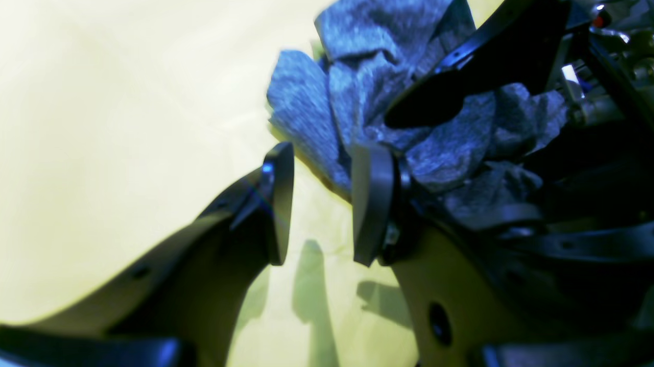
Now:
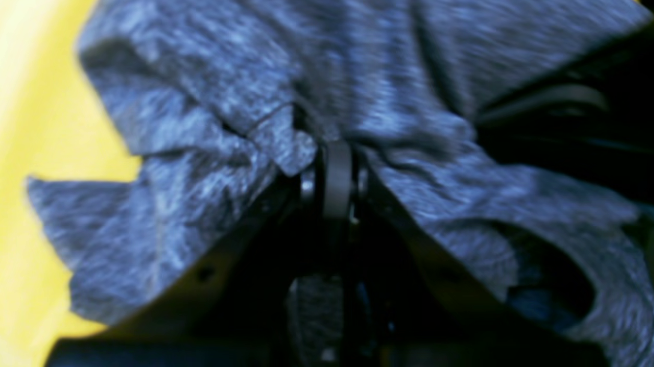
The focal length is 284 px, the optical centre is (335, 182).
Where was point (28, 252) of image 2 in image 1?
[243, 71]
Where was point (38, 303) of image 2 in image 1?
[239, 95]
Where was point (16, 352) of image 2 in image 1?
[220, 112]
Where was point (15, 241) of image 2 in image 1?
[239, 64]
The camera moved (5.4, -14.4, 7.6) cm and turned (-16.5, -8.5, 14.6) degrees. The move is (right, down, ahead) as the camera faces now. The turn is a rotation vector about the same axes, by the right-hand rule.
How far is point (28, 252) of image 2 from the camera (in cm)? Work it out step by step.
Match in image 1: (243, 71)
Lens distortion: too large to triangulate
Depth by eye: about 10.4 cm
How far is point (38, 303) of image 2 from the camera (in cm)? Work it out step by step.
Match in image 1: (239, 95)
Lens distortion: too large to triangulate
Depth by eye: about 10.4 cm
